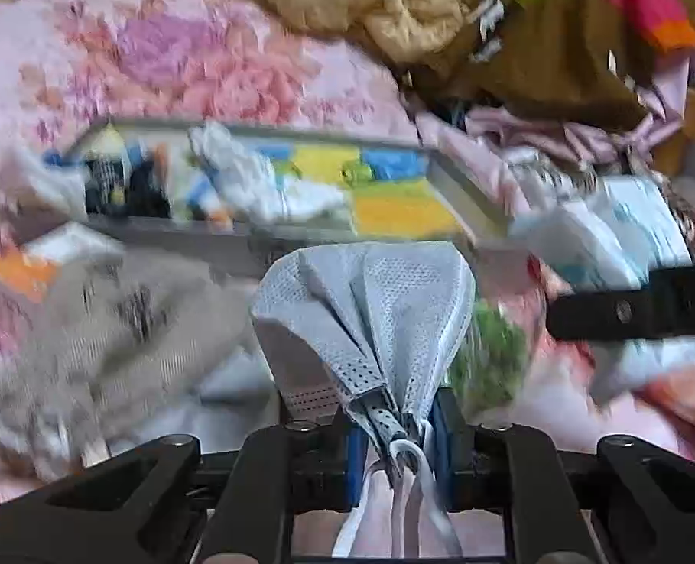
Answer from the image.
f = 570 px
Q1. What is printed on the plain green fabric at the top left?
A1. It's pink floral fabric, not plain green.

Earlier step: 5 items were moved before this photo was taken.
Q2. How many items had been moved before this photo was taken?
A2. 5 items had been moved.

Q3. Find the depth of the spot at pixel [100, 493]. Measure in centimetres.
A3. 8.2 centimeters

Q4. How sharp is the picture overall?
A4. Much of the picture is blurred, especially the background.

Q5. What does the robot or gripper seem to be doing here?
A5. It seems to be picking up items from a cluttered surface, perhaps to sort or tidy them.

